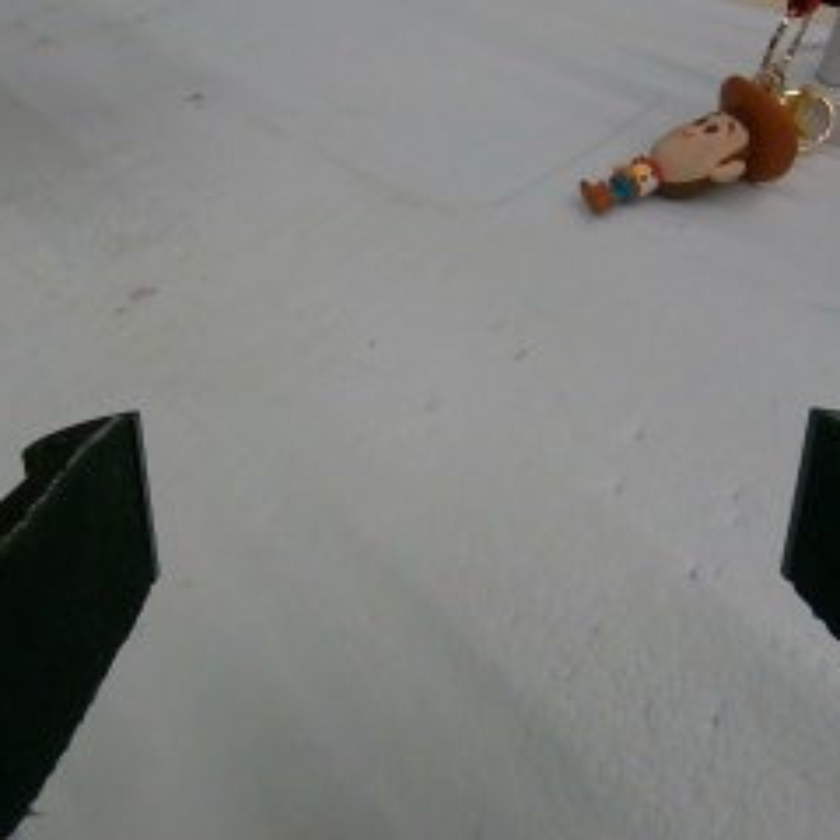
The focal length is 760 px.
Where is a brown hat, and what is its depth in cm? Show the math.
Pixel: (747, 99)
Edge pixels: (746, 80), (777, 177)
Apparent span = sqrt((777 - 746)**2 + (177 - 80)**2) = 102 px
True span ~ 3.5 cm
Depth = focal length * true span / apparent span = 760 * 3.5 / 102 = 26.1 cm
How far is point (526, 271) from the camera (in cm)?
25.1
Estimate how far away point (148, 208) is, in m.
0.291
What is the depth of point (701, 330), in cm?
22.8
